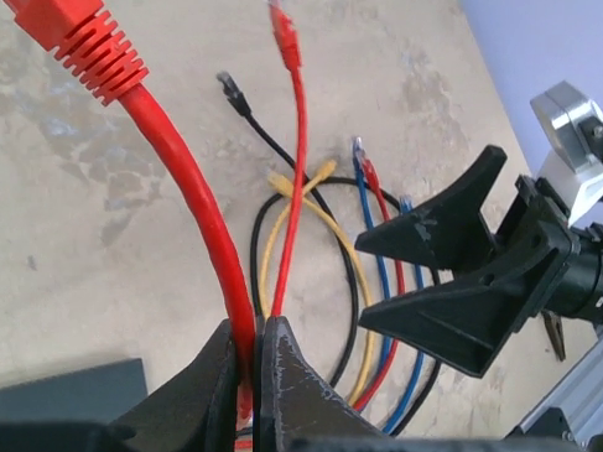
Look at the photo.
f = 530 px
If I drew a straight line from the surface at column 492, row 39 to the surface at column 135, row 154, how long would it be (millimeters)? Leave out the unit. 552
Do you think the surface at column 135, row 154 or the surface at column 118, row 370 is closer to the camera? surface at column 118, row 370
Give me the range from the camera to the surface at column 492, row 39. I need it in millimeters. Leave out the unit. 755
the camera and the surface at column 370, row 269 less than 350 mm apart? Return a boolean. false
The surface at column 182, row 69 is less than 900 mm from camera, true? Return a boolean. true
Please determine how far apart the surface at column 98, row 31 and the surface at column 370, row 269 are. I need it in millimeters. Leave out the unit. 476
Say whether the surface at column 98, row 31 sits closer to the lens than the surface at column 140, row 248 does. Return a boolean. true
